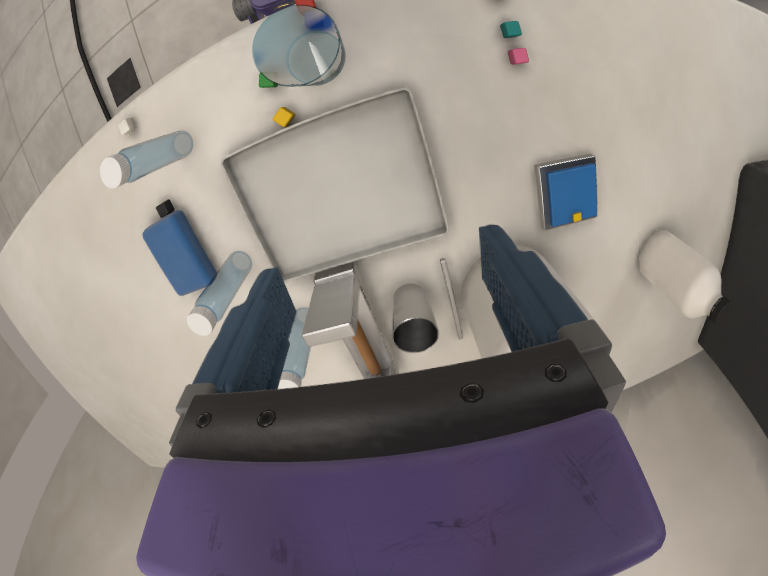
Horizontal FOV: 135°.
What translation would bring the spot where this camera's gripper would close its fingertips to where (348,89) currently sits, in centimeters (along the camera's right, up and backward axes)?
(-4.6, 25.6, -22.3)

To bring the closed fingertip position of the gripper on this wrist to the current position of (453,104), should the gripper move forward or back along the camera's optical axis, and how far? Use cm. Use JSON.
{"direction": "forward", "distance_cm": 23.6}

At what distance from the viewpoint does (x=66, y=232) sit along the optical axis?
45.4 cm

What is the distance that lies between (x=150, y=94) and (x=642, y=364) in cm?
127.0

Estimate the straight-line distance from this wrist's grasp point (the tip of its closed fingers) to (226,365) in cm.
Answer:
8.3

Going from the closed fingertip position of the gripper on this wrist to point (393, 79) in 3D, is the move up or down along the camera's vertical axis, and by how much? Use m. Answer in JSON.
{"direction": "up", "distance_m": 0.268}

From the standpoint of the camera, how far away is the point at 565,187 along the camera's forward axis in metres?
0.425

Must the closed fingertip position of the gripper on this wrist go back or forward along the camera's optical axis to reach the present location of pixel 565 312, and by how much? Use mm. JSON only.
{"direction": "back", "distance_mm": 70}

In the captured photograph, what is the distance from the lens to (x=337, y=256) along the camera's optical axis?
1.672 ft

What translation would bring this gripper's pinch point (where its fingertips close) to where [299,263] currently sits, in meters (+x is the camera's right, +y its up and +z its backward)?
(-0.136, 0.032, -0.362)

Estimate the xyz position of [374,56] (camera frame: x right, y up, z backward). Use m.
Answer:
(-0.012, 0.303, -0.352)

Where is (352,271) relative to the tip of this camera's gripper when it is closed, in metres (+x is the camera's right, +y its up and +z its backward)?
(-0.047, 0.017, -0.343)

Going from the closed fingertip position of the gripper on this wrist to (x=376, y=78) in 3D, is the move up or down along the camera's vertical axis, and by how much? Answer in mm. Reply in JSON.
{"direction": "up", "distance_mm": 269}

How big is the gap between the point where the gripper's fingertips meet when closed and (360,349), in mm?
421

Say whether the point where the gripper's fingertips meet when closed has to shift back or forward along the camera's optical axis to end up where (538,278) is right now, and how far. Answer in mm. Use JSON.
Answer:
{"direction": "back", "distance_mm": 54}

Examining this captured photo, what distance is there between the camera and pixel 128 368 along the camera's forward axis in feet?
2.208

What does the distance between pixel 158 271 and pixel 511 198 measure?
638 millimetres

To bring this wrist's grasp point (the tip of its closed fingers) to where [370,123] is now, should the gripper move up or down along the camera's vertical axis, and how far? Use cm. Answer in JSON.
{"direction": "up", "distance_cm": 21.3}

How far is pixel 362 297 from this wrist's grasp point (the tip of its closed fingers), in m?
0.372

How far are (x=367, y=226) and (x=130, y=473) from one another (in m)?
1.778
